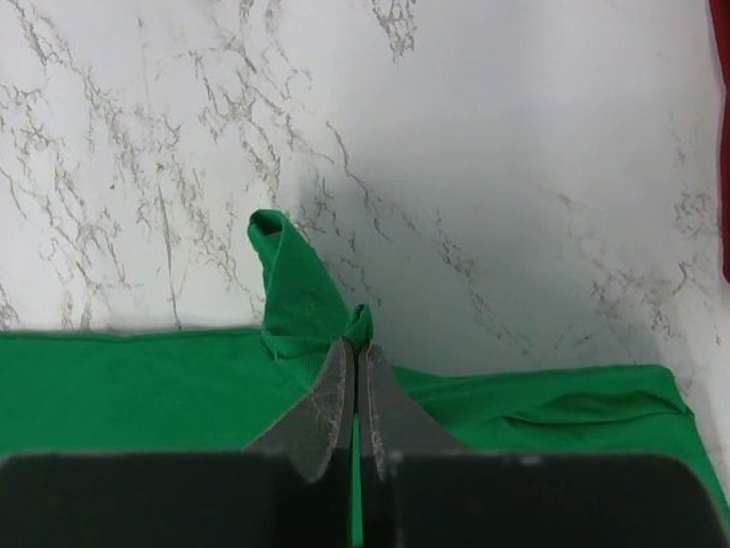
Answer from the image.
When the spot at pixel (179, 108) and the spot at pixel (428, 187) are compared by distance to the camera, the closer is the spot at pixel (428, 187).
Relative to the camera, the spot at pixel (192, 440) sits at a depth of 12.4 inches.
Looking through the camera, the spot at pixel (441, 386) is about 10.0 inches away.
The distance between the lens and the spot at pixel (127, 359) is 12.7 inches.
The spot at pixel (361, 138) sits 10.5 inches from the camera.
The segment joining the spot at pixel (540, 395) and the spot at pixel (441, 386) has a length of 1.8 inches.
